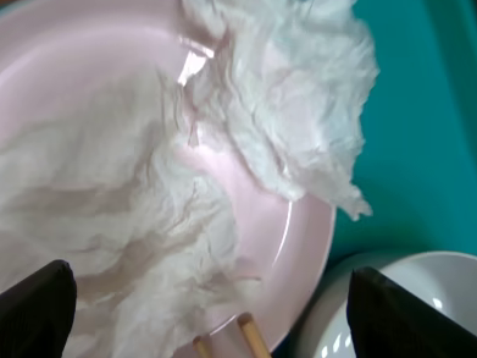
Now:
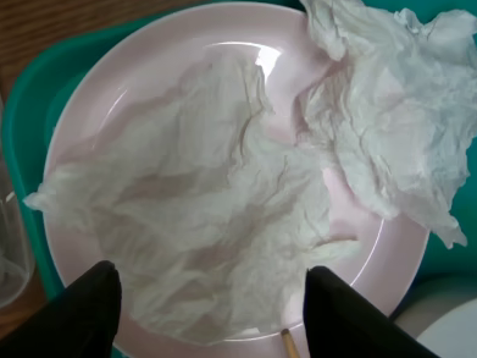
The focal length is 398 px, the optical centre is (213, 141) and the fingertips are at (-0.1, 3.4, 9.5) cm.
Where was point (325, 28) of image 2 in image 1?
[200, 3]
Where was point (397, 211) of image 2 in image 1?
[302, 192]
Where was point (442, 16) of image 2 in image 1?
out of view
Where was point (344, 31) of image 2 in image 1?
[220, 4]
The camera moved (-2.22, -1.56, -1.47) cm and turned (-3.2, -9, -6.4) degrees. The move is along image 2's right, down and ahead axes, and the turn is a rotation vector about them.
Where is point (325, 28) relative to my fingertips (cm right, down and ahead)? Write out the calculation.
Same point in image 1: (200, 3)
Lens distortion: small
With the camera's turn undone = (200, 3) rotated by (3.2, 9, 6.4) degrees = (280, -21)
Shift in y = -21 - 28 = -49 px
Pixels from centre = -21 - 141 = -162 px
Depth = (focal length · move down - pixels from centre · move ahead) / shift = (398 · (-1.56) - (-162) · (-1.47)) / (-49) = (-620.88 - 238.14) / (-49) = -859.02 / (-49) = 17.5 cm
Right of the camera = (x - centre x) · depth / focal length = (325 - 213) · 17.5 / 398 = 4.9 cm
Down from the camera = (y - centre y) · depth / focal length = (28 - 141) · 17.5 / 398 = -5.0 cm
From the fingertips = (right, down, depth) - fingertips = (4.9, -5.0, 17.5) - (-0.1, 3.4, 9.5) = (5.0, -8.4, 8.0) cm
Would the fingertips close on that exact spot? no
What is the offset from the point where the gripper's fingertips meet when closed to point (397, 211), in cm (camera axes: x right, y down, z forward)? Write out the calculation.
Same point in image 1: (302, 192)
Lens distortion: small
With the camera's turn undone = (302, 192) rotated by (3.2, 9, 6.4) degrees = (364, 185)
Shift in x = 364 - 397 = -33 px
Pixels from centre = 364 - 213 = 151 px
Depth = (focal length · move right - pixels from centre · move ahead) / shift = (398 · (-2.22) - 151 · (-1.47)) / (-33) = (-883.56 - (-221.97)) / (-33) = -661.59 / (-33) = 20.0 cm
Right of the camera = (x - centre x) · depth / focal length = (397 - 213) · 20.0 / 398 = 9.2 cm
Down from the camera = (y - centre y) · depth / focal length = (211 - 141) · 20.0 / 398 = 3.5 cm
From the fingertips = (right, down, depth) - fingertips = (9.2, 3.5, 20.0) - (-0.1, 3.4, 9.5) = (9.3, 0.1, 10.5) cm
Would the fingertips close on that exact spot? no
